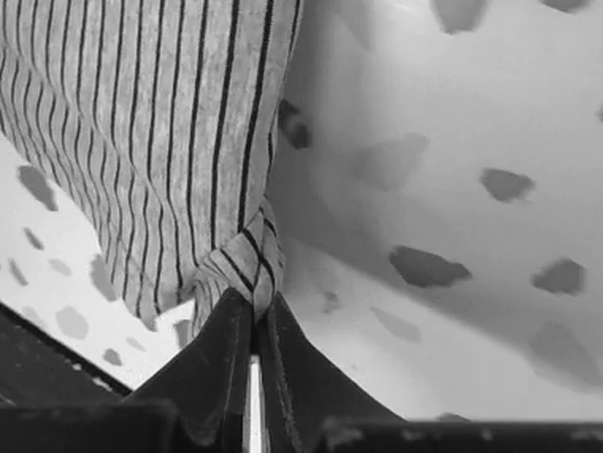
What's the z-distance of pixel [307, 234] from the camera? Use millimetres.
Looks like 167mm.
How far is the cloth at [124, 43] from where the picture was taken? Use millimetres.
Maybe 154mm.
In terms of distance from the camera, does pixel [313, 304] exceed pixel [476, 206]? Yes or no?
yes
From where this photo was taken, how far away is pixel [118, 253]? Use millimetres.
Approximately 188mm.
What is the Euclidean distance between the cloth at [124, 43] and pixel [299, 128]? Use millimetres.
Close to 49mm.
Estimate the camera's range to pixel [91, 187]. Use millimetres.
189mm, roughly.
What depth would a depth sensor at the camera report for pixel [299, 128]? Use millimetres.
The camera is 152mm from pixel [299, 128].
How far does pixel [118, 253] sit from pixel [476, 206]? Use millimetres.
It's about 107mm.
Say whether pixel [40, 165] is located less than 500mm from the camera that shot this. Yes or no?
yes
